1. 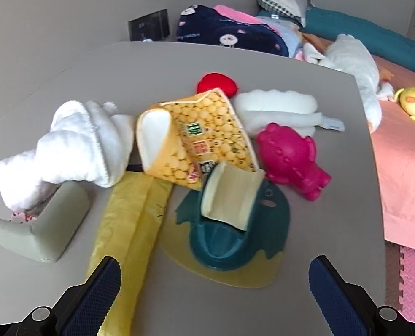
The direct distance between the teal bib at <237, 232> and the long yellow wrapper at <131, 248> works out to 63 mm.
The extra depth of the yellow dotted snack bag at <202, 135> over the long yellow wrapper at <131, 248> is 66 mm.
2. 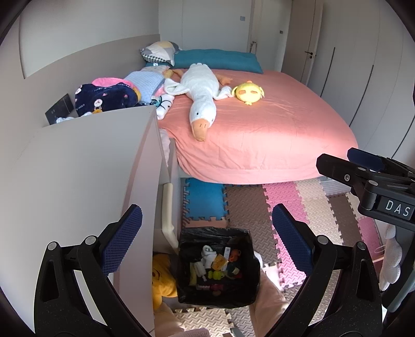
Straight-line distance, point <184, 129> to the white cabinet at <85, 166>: 591 mm.
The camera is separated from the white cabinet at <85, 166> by 229 mm.
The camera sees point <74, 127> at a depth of 317 mm.
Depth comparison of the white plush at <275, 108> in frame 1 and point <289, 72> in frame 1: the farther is point <289, 72> in frame 1.
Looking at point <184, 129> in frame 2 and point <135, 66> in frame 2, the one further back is point <135, 66> in frame 2.
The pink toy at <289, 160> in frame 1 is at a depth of 181 mm.
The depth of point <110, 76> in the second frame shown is 829 mm.
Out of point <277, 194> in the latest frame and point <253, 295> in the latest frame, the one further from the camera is point <277, 194> in the latest frame.
